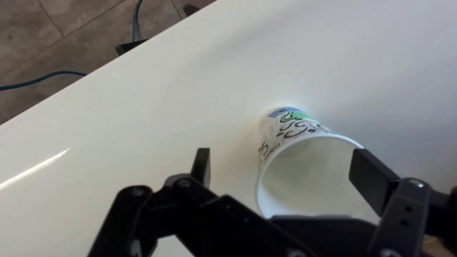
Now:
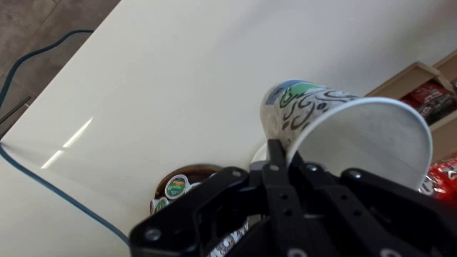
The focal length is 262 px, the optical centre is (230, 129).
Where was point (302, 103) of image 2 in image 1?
moved
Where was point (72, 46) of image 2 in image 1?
[65, 80]
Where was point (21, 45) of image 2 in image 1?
[12, 66]
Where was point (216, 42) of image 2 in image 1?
[193, 153]
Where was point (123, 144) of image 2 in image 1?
[38, 245]
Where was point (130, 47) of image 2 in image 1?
[78, 134]
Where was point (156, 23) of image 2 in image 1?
[119, 115]
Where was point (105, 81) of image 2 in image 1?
[33, 165]
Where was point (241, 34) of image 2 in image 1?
[226, 152]
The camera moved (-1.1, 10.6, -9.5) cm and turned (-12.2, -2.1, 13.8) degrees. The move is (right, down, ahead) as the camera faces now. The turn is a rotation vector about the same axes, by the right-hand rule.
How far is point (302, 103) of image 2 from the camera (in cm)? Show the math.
In image 1: it moved, so can't triangulate
Depth by eye: about 16.4 cm
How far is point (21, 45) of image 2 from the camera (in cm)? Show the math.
In image 1: (12, 66)
Lens distortion: small
Without the rotation = (12, 66) rotated by (12.2, 2.1, -13.8) degrees = (1, 63)
Parallax in x = 1 - 21 = -20 px
Pixels from centre = 1 - 230 = -229 px
Depth = (focal length * move right - pixels from centre * move ahead) / parallax = (262 * (-1.1) - (-229) * (-9.5)) / (-20) = (-288.2 - 2175.5) / (-20) = -2463.7 / (-20) = 123.2 cm
